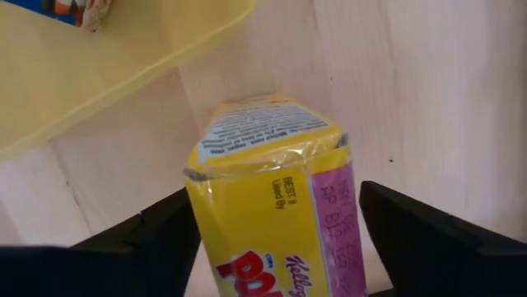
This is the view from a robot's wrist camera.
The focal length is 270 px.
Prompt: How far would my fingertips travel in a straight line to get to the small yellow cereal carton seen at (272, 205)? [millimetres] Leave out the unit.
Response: 46

